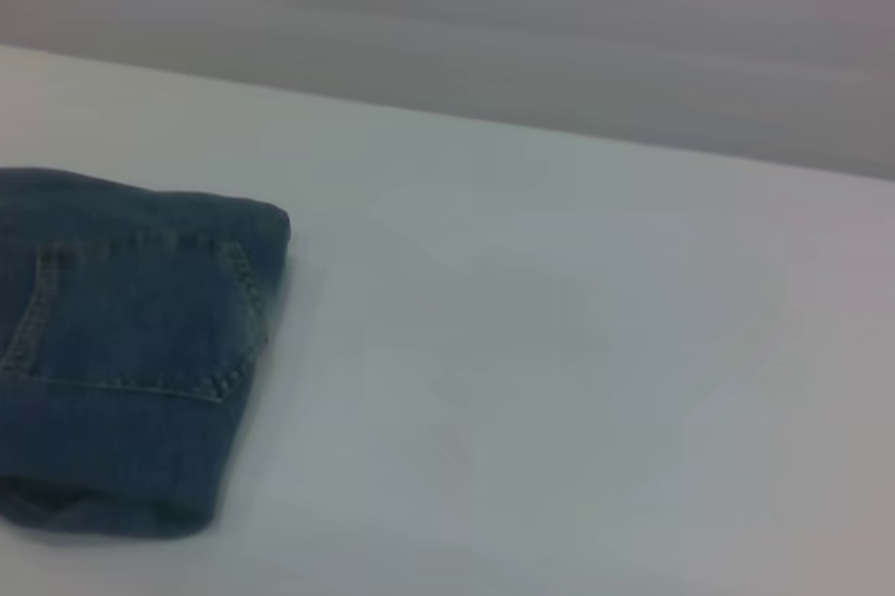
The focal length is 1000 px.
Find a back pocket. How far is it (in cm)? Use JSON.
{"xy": [157, 310], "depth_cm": 53.1}
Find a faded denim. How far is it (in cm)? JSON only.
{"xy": [52, 331], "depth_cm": 51.1}
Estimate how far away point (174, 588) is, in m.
0.473
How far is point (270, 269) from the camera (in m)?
0.594
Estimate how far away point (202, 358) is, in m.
0.520
